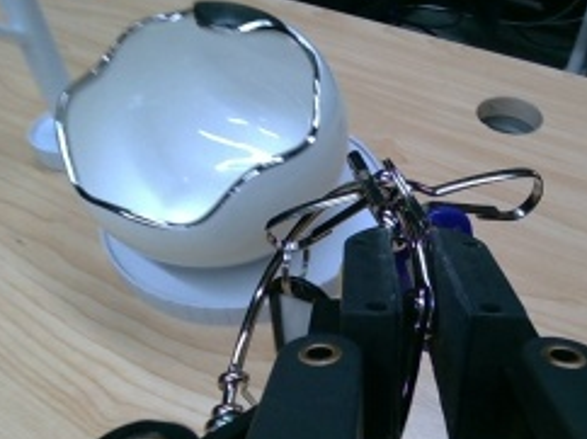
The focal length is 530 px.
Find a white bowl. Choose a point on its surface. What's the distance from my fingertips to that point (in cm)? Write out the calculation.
Where the fingertips would meet: at (409, 285), depth ≈ 11.2 cm
White bowl: at (200, 134), depth ≈ 23.2 cm
Ahead = object depth - fingertip depth = 23.2 - 11.2 = 12.0 cm
Right of the fingertips ≈ -8.3 cm
Down from the fingertips ≈ -5.9 cm
Distance = √(ahead² + right² + down²) = √(12.0² + (-8.3)² + (-5.9)²) = 15.7 cm
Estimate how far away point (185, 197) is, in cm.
22.3
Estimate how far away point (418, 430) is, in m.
0.235
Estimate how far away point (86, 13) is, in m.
0.498
